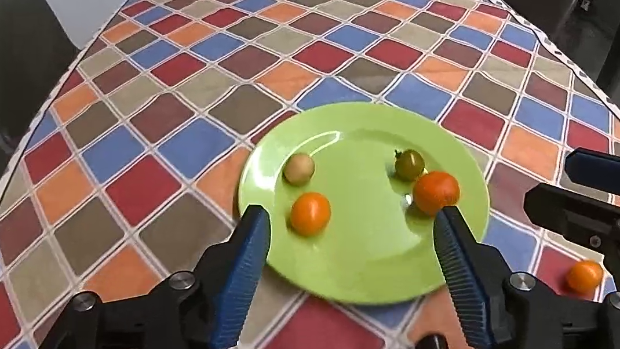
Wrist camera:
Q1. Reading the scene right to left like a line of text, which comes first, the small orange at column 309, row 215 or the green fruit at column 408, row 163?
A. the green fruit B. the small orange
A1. A

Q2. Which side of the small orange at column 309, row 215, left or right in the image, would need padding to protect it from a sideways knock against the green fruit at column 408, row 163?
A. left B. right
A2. B

